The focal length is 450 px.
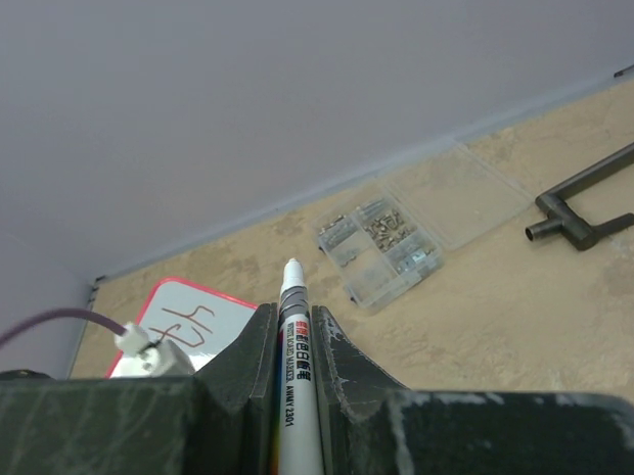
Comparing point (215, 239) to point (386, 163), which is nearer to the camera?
point (386, 163)

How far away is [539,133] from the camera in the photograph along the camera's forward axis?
66.6 cm

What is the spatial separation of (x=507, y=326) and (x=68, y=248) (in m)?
0.885

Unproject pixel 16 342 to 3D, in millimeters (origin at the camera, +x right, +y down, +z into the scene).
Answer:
(-597, 209, 853)

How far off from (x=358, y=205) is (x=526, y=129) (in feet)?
0.919

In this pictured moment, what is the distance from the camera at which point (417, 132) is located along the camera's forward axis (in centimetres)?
74.4

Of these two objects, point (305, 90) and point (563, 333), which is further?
point (305, 90)

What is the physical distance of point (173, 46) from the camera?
0.615m

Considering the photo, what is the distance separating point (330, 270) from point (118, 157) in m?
0.420

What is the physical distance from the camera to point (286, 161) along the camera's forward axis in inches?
30.86

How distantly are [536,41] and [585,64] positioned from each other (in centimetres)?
9.6

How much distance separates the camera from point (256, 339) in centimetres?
10.6

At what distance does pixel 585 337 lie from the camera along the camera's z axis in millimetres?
484

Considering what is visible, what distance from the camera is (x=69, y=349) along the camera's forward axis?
94.8 centimetres

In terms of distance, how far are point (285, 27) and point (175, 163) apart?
31.5 centimetres

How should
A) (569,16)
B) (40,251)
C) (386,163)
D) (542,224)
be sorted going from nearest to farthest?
(542,224), (569,16), (386,163), (40,251)

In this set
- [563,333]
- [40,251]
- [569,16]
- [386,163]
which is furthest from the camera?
[40,251]

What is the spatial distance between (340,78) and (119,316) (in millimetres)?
643

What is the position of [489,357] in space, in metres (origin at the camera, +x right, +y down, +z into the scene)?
(0.199, 0.139, 0.518)

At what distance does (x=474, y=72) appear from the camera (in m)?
0.664

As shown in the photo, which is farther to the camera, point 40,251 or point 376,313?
point 40,251

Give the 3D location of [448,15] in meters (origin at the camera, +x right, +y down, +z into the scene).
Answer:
(0.175, -0.296, 0.598)

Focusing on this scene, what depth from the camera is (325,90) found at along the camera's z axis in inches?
26.68
